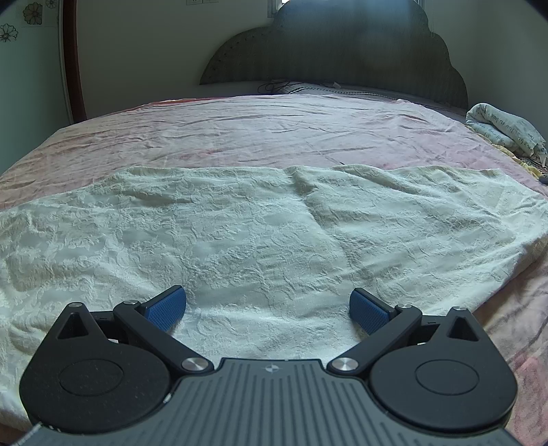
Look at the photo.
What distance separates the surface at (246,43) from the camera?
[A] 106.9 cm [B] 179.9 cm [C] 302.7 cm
A
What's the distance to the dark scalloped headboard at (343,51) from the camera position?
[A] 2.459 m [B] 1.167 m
B
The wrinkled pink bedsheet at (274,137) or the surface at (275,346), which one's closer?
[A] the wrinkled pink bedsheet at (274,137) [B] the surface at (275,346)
B
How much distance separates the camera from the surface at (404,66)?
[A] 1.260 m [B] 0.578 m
A
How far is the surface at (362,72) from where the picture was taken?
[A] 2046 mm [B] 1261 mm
B
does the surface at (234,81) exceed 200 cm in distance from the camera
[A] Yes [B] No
B
